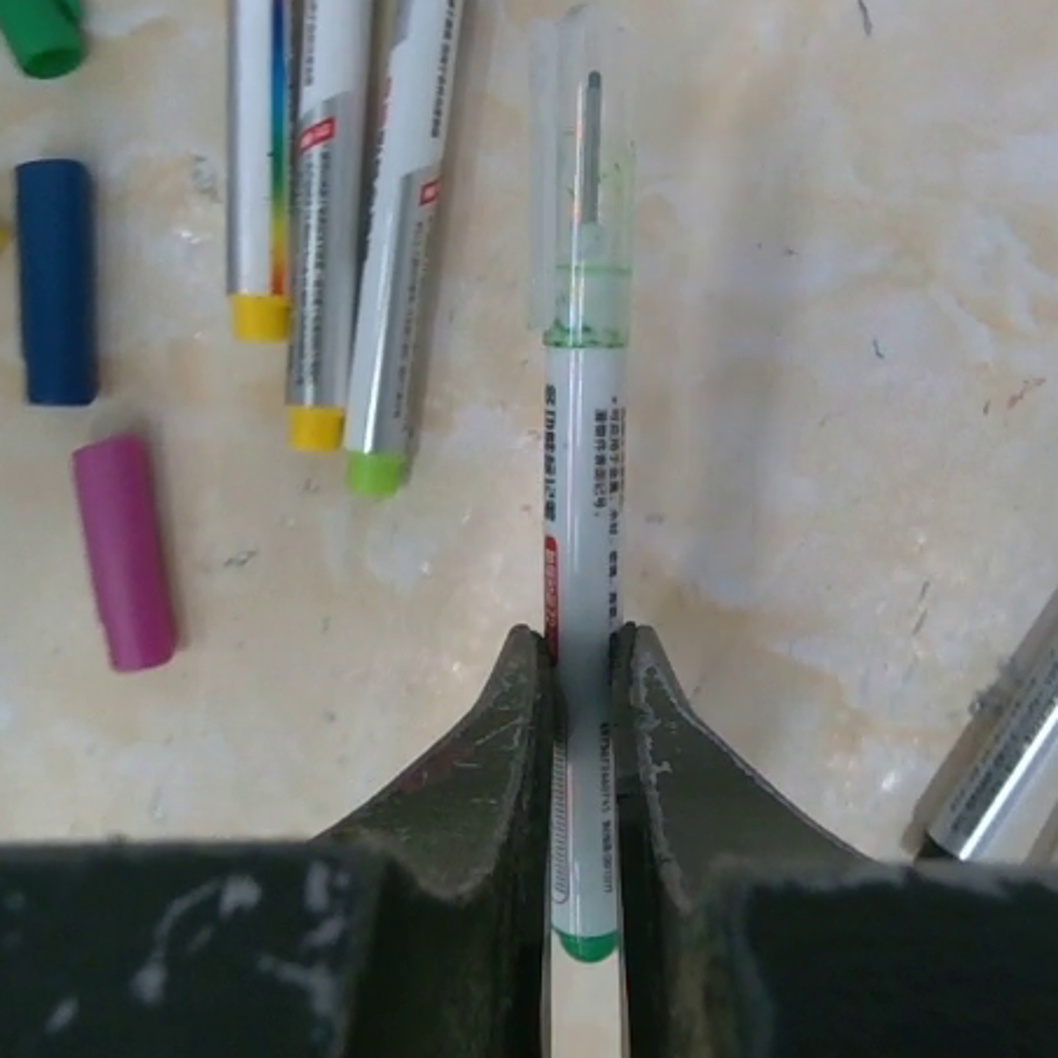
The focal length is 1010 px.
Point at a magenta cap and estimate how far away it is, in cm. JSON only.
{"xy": [108, 465], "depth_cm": 17.4}
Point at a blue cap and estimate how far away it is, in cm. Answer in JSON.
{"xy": [54, 181], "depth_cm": 16.9}
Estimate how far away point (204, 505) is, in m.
0.185
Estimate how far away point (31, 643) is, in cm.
19.1
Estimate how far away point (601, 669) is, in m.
0.130
